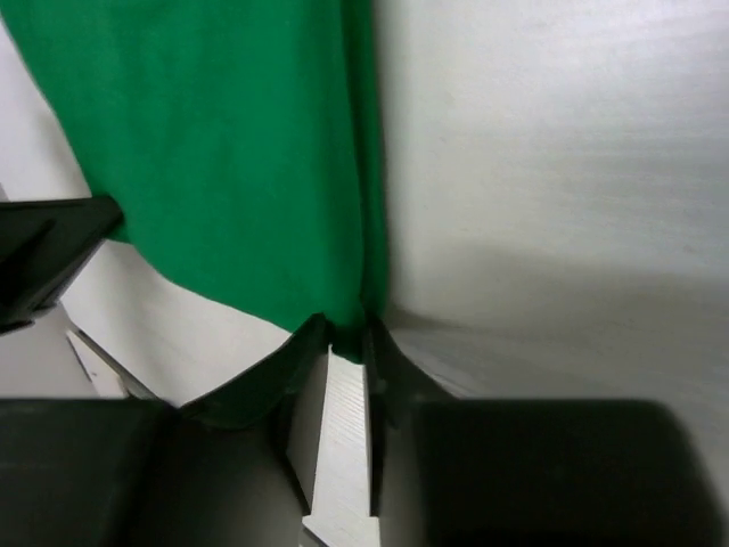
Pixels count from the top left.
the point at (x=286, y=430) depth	7 cm
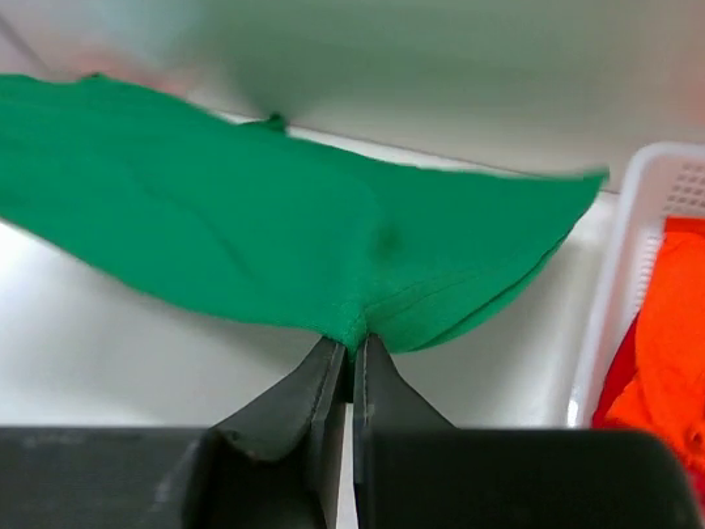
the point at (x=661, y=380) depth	47 cm
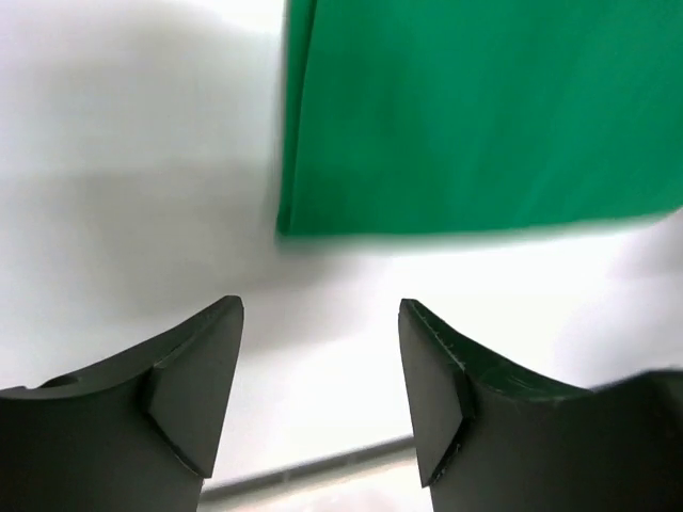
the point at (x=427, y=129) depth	16 cm
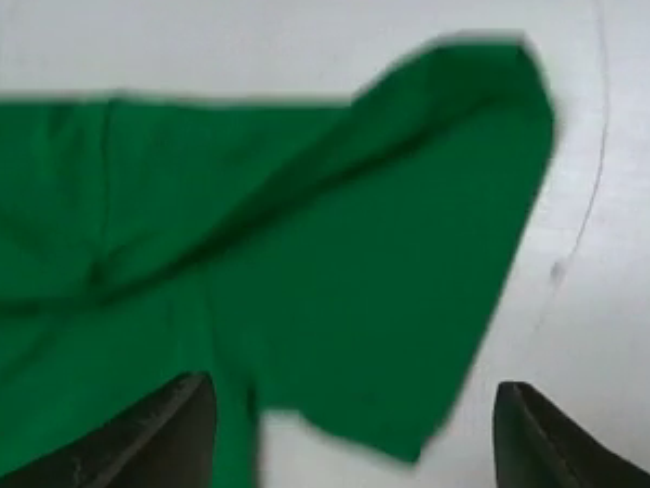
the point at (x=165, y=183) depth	35 cm
